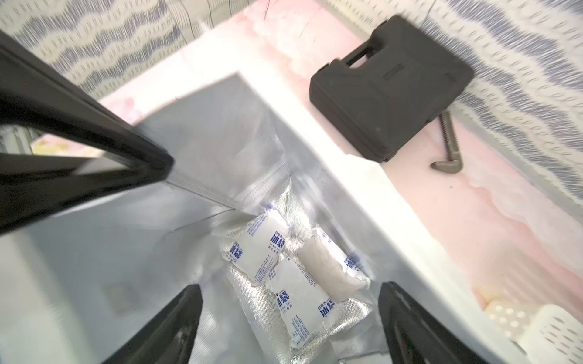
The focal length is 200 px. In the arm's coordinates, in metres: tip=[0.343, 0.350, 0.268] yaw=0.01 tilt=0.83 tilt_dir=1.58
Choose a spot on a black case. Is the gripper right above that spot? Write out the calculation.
Black case: at (379, 100)
Where the gripper would land: (290, 272)
Gap right in the picture ≈ 0.148 m
Gap up in the picture ≈ 0.248 m
Picture right, in the arm's axes = (cos(yaw), sin(yaw)) = (cos(0.01), sin(0.01)) = (1.000, 0.010)
Picture up, in the arm's axes = (-sin(yaw), cos(yaw)) = (-0.010, 1.000)
Move = gap right × picture right + gap up × picture up = 0.148 × (1.000, 0.010) + 0.248 × (-0.010, 1.000) = (0.146, 0.249) m
Goal = tip + move = (0.343, 0.350) + (0.146, 0.249) = (0.489, 0.599) m
Distance to move = √(0.146² + 0.249²) = 0.289 m
Lined up (within 0.02 m)? 0.289 ≥ 0.02, so no
